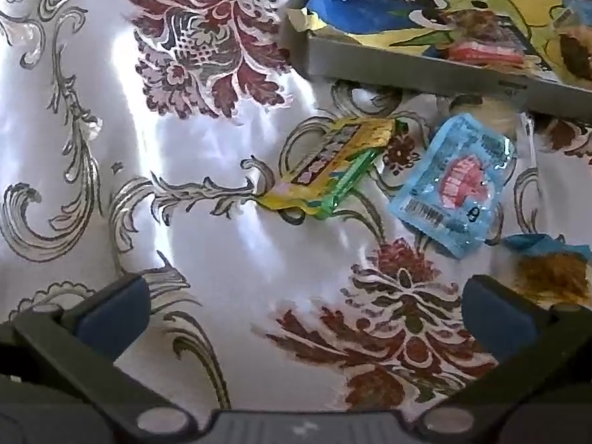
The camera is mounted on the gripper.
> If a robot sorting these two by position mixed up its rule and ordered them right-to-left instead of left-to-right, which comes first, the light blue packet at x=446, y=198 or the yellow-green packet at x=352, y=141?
the light blue packet
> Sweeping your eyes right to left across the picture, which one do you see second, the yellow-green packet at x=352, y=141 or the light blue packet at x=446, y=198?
the yellow-green packet
